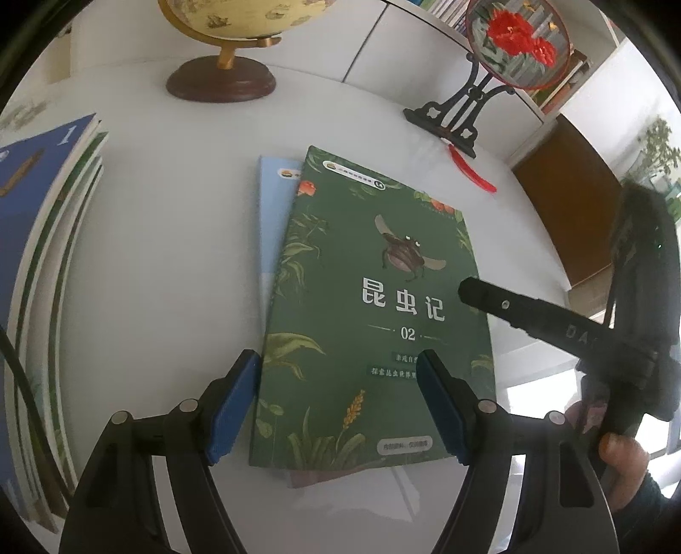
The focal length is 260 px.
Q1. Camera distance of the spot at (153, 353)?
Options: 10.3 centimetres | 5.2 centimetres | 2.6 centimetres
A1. 10.3 centimetres

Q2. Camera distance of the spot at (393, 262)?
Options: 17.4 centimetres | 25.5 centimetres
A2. 17.4 centimetres

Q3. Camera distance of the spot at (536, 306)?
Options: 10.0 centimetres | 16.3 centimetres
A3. 10.0 centimetres

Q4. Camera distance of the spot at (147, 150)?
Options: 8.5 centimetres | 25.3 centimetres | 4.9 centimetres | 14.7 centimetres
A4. 14.7 centimetres

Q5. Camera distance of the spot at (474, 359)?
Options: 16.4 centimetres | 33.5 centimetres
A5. 16.4 centimetres

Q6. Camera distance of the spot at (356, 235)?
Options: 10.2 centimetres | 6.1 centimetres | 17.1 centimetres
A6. 17.1 centimetres

